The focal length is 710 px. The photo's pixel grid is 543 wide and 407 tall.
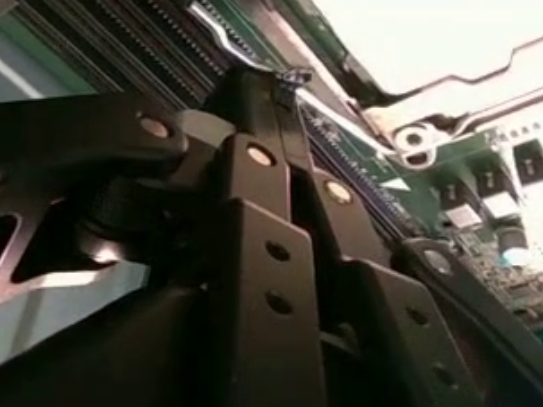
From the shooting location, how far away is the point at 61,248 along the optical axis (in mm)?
106

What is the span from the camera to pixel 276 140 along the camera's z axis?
0.435 ft

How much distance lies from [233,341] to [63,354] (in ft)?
0.057

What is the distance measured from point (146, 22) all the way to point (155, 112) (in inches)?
1.91

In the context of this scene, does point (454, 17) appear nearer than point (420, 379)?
No

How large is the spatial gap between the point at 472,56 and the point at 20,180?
102mm

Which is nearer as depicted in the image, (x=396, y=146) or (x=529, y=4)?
(x=529, y=4)

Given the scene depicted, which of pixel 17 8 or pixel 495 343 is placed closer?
pixel 495 343

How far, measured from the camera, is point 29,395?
0.212ft

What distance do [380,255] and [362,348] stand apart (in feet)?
0.090

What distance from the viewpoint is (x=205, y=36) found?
0.160m

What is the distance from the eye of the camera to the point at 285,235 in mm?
98

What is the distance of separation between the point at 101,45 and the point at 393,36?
0.219 ft

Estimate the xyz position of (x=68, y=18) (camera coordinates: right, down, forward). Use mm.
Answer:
(-46, -42, 156)

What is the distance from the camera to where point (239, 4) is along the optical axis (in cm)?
15.0

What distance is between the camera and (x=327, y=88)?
17.0 cm

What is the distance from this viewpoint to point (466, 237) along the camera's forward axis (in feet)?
0.710

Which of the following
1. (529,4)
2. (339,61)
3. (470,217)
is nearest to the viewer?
(529,4)

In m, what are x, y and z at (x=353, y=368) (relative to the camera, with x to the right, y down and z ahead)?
(0.010, 0.020, 0.092)

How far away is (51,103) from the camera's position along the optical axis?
0.335 ft

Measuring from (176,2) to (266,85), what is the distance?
0.027 meters

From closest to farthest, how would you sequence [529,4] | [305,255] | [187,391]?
[187,391], [305,255], [529,4]

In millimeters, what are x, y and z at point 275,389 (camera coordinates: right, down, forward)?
(0, 18, 71)
